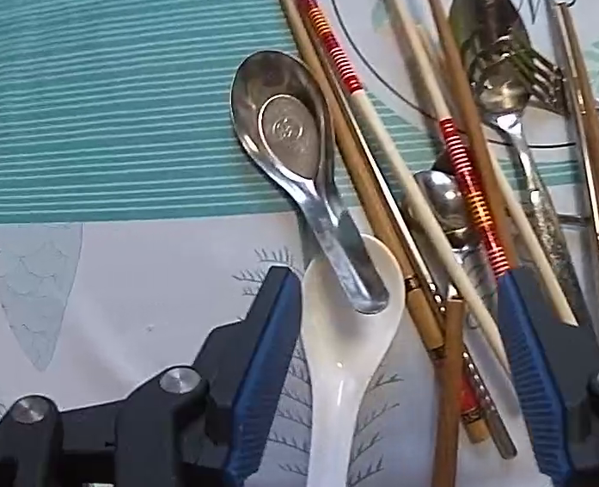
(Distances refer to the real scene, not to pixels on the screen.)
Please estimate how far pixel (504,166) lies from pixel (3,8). About 279 millimeters apart.
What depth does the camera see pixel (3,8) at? It's 247 millimeters away.
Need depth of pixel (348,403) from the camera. Estimated at 197 millimeters.
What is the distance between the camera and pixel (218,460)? 80 millimeters.
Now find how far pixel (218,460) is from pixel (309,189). About 148 millimeters, straight-line.
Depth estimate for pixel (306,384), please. I'd say 214 millimeters.
